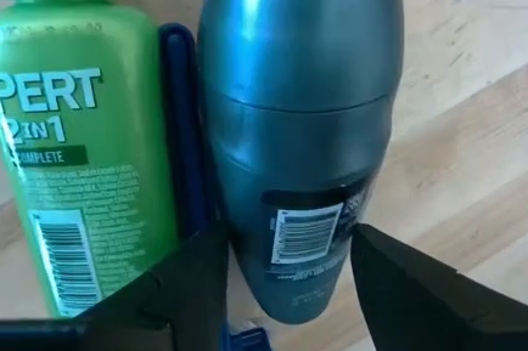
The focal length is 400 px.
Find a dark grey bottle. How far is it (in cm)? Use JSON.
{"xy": [296, 130], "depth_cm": 8.2}
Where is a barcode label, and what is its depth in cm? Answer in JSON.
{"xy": [302, 233], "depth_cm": 9.7}
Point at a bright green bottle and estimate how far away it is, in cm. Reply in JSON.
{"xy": [69, 130], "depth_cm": 8.1}
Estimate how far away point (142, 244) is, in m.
0.094
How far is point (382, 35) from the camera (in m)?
0.077
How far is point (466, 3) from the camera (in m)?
0.117
